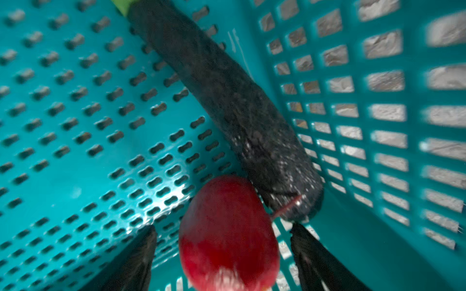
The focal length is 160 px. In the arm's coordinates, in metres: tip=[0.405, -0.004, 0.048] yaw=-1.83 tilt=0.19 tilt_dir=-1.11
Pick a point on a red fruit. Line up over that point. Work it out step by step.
Red fruit: pixel (227, 251)
Going straight down, the gripper lands at: (223, 233)
Gap right in the picture ≈ -0.001 m
Gap up in the picture ≈ 0.011 m (measured in the arm's xy plane; from this camera angle, the point appears below the landing spot)
Picture right, in the arm's axes = (cos(yaw), sin(yaw)) = (cos(-1.83), sin(-1.83)) = (-0.256, -0.967)
Picture up, in the arm's axes = (-sin(yaw), cos(yaw)) = (0.967, -0.256)
Move = gap right · picture right + gap up · picture up = -0.001 · (-0.256, -0.967) + 0.011 · (0.967, -0.256) = (0.011, -0.002) m
Goal = tip + move = (0.405, -0.004) + (0.011, -0.002) = (0.416, -0.006) m
Distance to move = √(0.011² + (-0.002)²) = 0.011 m
Already lined up (within 0.02 m)? 0.011 < 0.02, so yes
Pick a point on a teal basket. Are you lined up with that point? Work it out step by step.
Teal basket: pixel (76, 100)
Going straight down, the gripper lands at: (223, 233)
Gap right in the picture ≈ -0.076 m
Gap up in the picture ≈ 0.069 m
Picture right, in the arm's axes = (cos(yaw), sin(yaw)) = (cos(-1.83), sin(-1.83)) = (-0.256, -0.967)
Picture up, in the arm's axes = (-sin(yaw), cos(yaw)) = (0.967, -0.256)
Move = gap right · picture right + gap up · picture up = -0.076 · (-0.256, -0.967) + 0.069 · (0.967, -0.256) = (0.086, 0.056) m
Goal = tip + move = (0.405, -0.004) + (0.086, 0.056) = (0.491, 0.052) m
Distance to move = √(0.086² + 0.056²) = 0.103 m
Lined up (within 0.02 m)? 0.103 ≥ 0.02, so no
